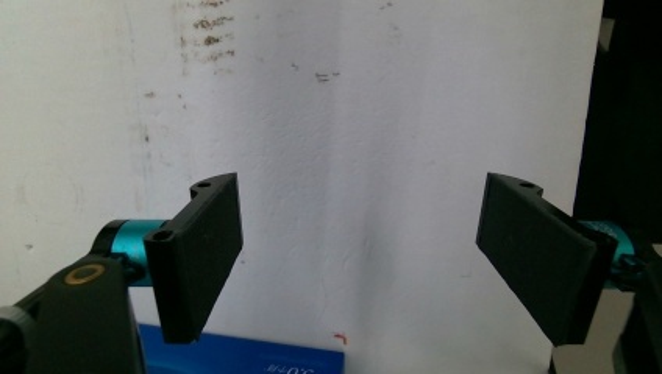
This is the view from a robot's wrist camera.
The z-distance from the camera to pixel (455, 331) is 0.236 m.
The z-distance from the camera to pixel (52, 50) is 0.247 m.
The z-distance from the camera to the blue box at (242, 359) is 0.246 m.
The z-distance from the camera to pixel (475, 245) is 0.225 m.
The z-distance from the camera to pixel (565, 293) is 0.073 m.
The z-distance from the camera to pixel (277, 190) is 0.238 m.
